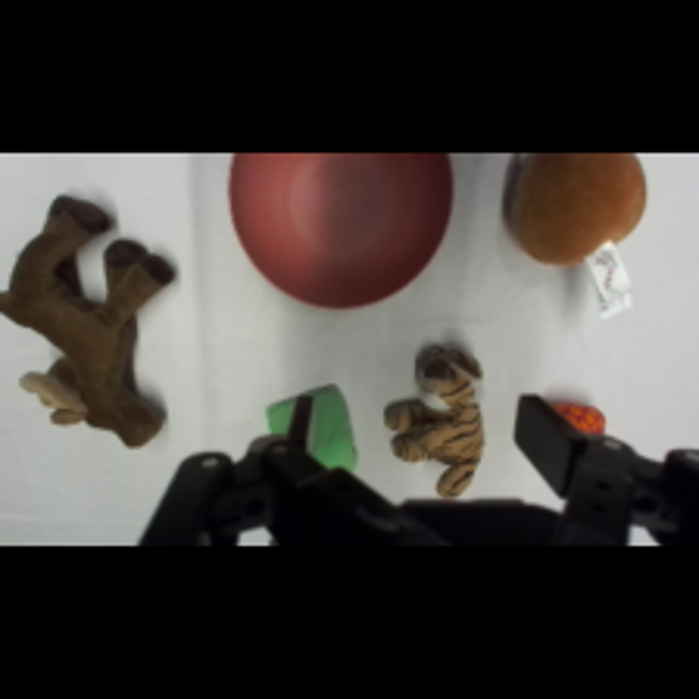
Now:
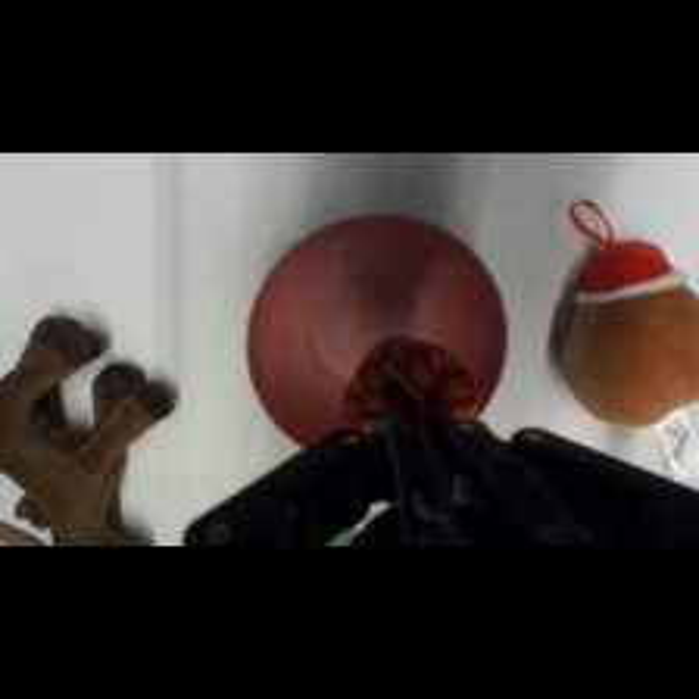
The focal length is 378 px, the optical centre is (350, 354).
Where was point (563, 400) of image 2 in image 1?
[518, 263]
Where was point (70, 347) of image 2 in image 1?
[82, 214]
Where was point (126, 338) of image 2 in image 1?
[129, 220]
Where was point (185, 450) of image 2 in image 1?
[187, 322]
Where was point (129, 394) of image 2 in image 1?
[135, 262]
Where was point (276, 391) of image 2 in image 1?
[258, 246]
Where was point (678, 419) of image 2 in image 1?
[607, 251]
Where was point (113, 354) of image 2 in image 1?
[120, 232]
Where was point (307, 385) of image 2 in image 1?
[287, 249]
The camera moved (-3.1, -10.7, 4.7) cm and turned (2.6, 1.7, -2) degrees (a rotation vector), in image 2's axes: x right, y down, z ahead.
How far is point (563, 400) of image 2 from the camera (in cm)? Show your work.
In image 1: (518, 263)
Lens distortion: small
Without the rotation = (518, 263) rotated by (-2.6, -1.7, 2) degrees = (506, 288)
Parallax in y = 288 - 400 = -112 px
Pixels from centre = 288 - 354 = -66 px
Depth = (focal length * move down - pixels from centre * move ahead) / parallax = (378 * (-10.7) - (-66) * 4.7) / (-112) = (-4044.6 - (-310.2)) / (-112) = -3734.4 / (-112) = 33.3 cm
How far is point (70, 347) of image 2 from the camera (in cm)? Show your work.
In image 1: (82, 214)
Lens distortion: small
Without the rotation = (82, 214) rotated by (-2.6, -1.7, 2) degrees = (74, 221)
Parallax in y = 221 - 347 = -126 px
Pixels from centre = 221 - 354 = -133 px
Depth = (focal length * move down - pixels from centre * move ahead) / parallax = (378 * (-10.7) - (-133) * 4.7) / (-126) = (-4044.6 - (-625.1)) / (-126) = -3419.5 / (-126) = 27.1 cm
